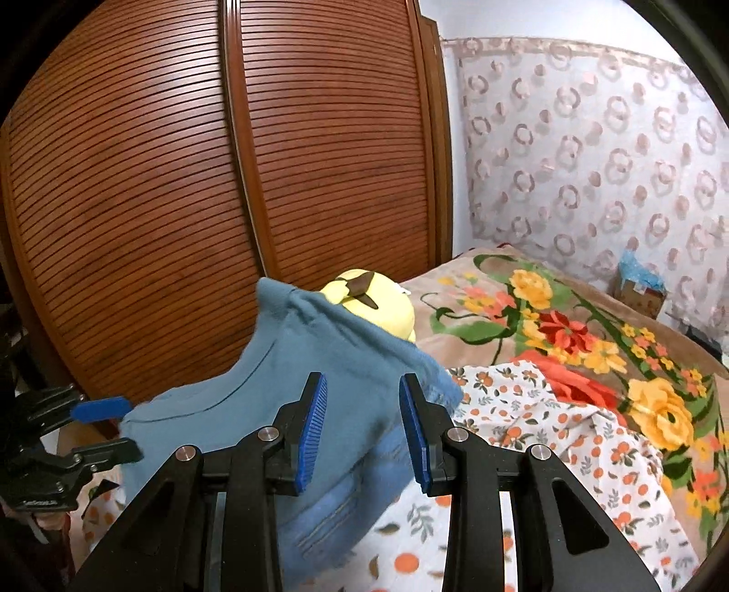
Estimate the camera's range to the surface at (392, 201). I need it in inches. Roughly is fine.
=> Somewhere near 42 inches.
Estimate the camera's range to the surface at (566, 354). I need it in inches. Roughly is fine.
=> Somewhere near 26 inches.
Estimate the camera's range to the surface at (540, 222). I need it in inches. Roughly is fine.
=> Somewhere near 57 inches.
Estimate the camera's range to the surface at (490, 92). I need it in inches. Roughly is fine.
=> Somewhere near 50 inches.
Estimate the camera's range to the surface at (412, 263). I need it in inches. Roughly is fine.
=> Somewhere near 51 inches.
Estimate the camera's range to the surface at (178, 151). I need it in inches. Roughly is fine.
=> Somewhere near 21 inches.
